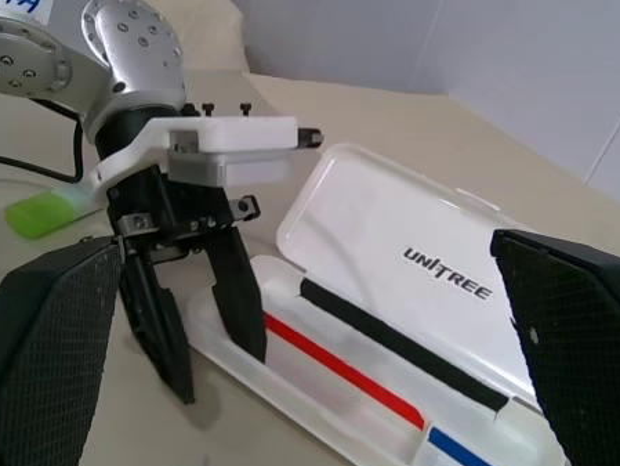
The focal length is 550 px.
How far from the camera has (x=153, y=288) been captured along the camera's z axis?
0.24 metres

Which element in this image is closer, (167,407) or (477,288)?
(167,407)

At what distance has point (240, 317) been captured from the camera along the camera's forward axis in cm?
26.9

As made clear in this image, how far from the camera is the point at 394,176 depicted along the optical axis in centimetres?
34.2

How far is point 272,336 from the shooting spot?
0.31 m

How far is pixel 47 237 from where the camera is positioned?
12.61 inches

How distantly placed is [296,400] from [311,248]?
119 mm

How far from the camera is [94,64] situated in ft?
0.79

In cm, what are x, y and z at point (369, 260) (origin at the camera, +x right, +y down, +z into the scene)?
(3.7, 1.7, 34.3)

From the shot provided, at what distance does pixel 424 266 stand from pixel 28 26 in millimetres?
247

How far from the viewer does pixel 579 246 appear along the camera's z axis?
8.8 centimetres

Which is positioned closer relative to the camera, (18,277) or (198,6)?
(18,277)

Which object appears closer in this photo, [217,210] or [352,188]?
[217,210]

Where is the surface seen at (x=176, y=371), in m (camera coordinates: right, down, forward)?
(-0.060, 0.062, 0.241)

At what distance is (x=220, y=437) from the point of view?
239 millimetres

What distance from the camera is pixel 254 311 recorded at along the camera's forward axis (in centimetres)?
27.1

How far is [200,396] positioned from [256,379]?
0.03m

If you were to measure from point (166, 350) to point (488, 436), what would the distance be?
176 millimetres

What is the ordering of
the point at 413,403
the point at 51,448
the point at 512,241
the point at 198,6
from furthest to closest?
1. the point at 198,6
2. the point at 413,403
3. the point at 512,241
4. the point at 51,448

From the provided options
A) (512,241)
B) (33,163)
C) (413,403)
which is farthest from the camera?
(33,163)

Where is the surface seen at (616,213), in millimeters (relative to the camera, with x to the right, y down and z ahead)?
(362, -23, 665)

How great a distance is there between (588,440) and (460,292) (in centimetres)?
25.6

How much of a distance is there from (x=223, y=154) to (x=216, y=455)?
5.12 inches
